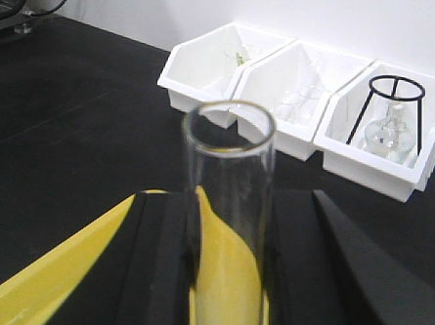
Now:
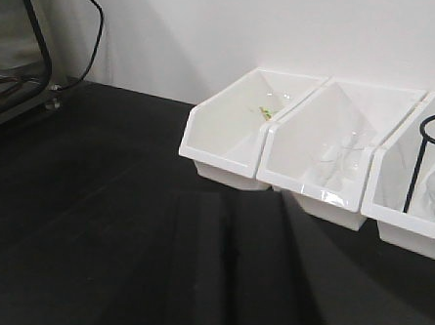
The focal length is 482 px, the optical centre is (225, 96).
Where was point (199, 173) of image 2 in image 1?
[172, 105]
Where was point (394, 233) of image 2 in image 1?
[337, 163]
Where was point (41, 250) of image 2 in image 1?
[25, 148]
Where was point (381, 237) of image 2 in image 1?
[324, 167]
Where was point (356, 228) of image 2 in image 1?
[304, 159]
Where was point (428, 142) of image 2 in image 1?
[374, 93]
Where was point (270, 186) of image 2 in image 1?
[238, 119]
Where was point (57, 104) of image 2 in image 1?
[26, 30]
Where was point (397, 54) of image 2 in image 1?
[356, 25]
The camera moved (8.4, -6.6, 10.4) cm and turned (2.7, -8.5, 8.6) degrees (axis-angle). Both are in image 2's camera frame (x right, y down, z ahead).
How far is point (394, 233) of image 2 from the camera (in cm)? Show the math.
Same point in image 1: (337, 163)
Lens distortion: small
Corrected for the turn = (337, 163) rotated by (-2.7, 8.5, -8.6) degrees = (428, 166)
Disparity in y = 166 − 233 = -67 px
Pixels from centre = 166 − 96 = 70 px
Depth = (focal length × move down − pixels from centre × move ahead) / disparity = (482 × (-6.6) − 70 × 10.4) / (-67) = (-3181.2 − 728) / (-67) = -3909.2 / (-67) = 58.3 cm
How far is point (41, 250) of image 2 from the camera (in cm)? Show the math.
Same point in image 1: (25, 148)
Lens distortion: small
Corrected for the turn = (25, 148) rotated by (-2.7, 8.5, -8.6) degrees = (114, 191)
Disparity in x = 114 − 41 = 73 px
Pixels from centre = 114 − 225 = -111 px
Depth = (focal length × move right − pixels from centre × move ahead) / disparity = (482 × 8.4 − (-111) × 10.4) / 73 = (4048.8 − (-1154.4)) / 73 = 5203.2 / 73 = 71.3 cm
